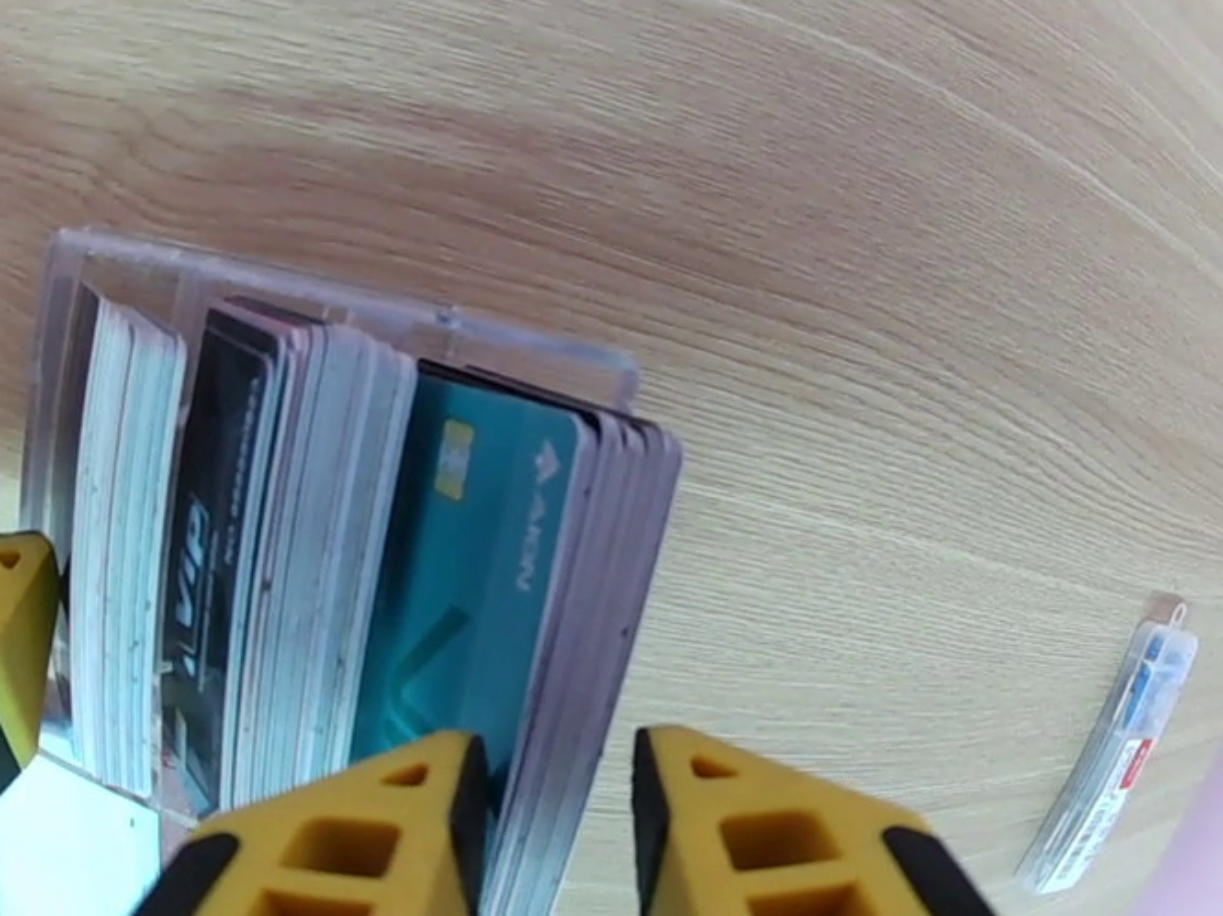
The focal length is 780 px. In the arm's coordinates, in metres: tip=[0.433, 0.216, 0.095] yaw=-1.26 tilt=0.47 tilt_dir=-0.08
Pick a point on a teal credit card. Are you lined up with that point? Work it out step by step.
Teal credit card: at (487, 483)
Where the gripper would land: (560, 743)
Offset right in the picture: about -0.008 m
Offset up in the picture: about 0.034 m
Picture right, in the arm's axes = (cos(yaw), sin(yaw)) = (cos(-1.26), sin(-1.26)) = (0.306, -0.952)
Picture up, in the arm's axes = (-sin(yaw), cos(yaw)) = (0.952, 0.306)
Move = offset right * picture right + offset up * picture up = -0.008 * (0.306, -0.952) + 0.034 * (0.952, 0.306) = (0.030, 0.018) m
Goal = tip + move = (0.433, 0.216) + (0.030, 0.018) = (0.463, 0.234) m
Length of the move = sqrt(0.030^2 + 0.018^2) = 0.035 m
Lined up (within 0.02 m)? 0.035 >= 0.02, so no
